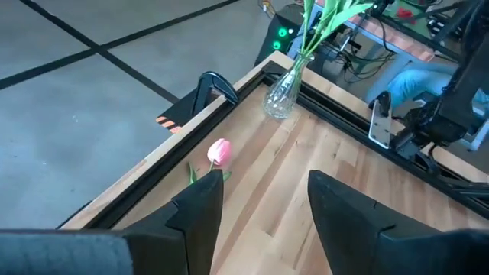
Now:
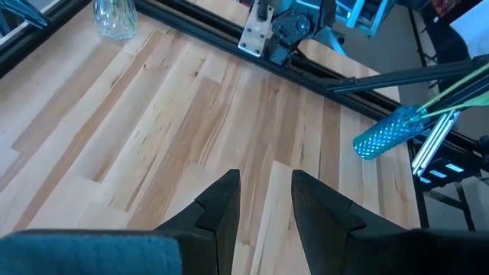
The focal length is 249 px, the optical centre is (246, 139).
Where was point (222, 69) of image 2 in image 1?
[354, 154]
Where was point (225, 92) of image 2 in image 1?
[359, 175]
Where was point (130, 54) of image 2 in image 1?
[285, 131]
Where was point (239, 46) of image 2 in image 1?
[369, 137]
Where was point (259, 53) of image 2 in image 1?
[387, 146]
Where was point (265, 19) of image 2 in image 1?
[386, 116]
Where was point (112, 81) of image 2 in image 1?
[275, 150]
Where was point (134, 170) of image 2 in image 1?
[296, 232]
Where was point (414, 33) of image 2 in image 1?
out of view
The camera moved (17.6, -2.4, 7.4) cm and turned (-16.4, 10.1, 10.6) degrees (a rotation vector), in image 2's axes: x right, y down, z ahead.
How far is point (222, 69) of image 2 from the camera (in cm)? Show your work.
Match in image 1: (354, 154)
Lens distortion: small
Corrected for the turn = (354, 154) rotated by (16.4, -10.1, -10.6) degrees = (302, 67)
Parallax in x = 302 - 222 = 80 px
Pixels from centre = 302 - 246 = 56 px
Depth = (focal length * move right - pixels from centre * move ahead) / parallax = (249 * 17.6 - 56 * 7.4) / 80 = (4382.4 - 414.4) / 80 = 3968 / 80 = 49.6 cm
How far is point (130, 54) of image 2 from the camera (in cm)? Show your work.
Match in image 1: (285, 131)
Lens distortion: small
Corrected for the turn = (285, 131) rotated by (16.4, -10.1, -10.6) degrees = (233, 54)
Parallax in x = 233 - 130 = 103 px
Pixels from centre = 233 - 246 = -13 px
Depth = (focal length * move right - pixels from centre * move ahead) / parallax = (249 * 17.6 - (-13) * 7.4) / 103 = (4382.4 - (-96.2)) / 103 = 4478.6 / 103 = 43.5 cm
